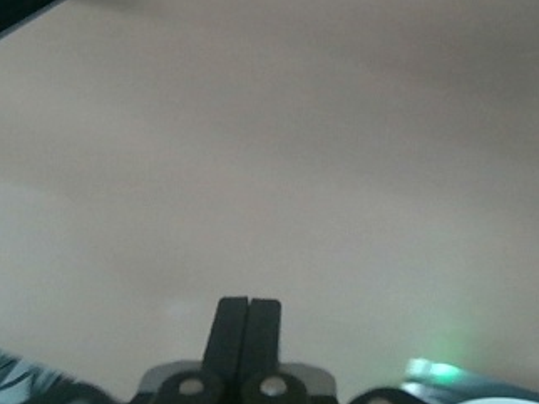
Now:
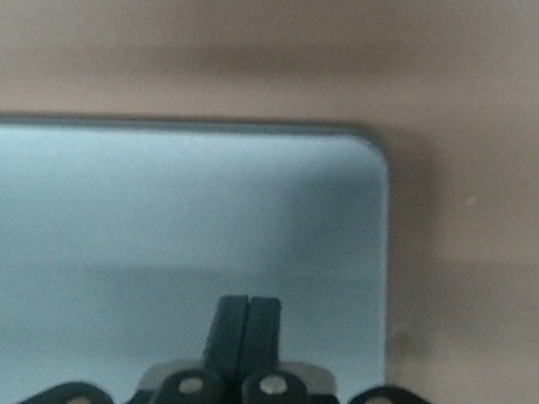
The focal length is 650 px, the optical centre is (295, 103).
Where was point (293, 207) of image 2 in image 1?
out of view
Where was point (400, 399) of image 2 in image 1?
on the gripper
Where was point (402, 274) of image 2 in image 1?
out of view
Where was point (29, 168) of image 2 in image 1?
out of view
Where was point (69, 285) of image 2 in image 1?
out of view
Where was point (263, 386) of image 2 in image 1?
on the gripper
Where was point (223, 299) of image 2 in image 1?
on the gripper
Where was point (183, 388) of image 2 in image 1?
on the gripper
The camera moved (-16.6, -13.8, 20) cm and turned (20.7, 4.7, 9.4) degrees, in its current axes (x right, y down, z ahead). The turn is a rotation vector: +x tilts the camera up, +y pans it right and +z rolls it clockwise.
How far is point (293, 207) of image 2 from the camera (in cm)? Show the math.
In image 1: out of view, so can't triangulate
Depth ≈ 16.8 cm
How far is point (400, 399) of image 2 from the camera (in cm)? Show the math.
In image 1: it moves with the camera, so can't triangulate
Depth ≈ 11.0 cm
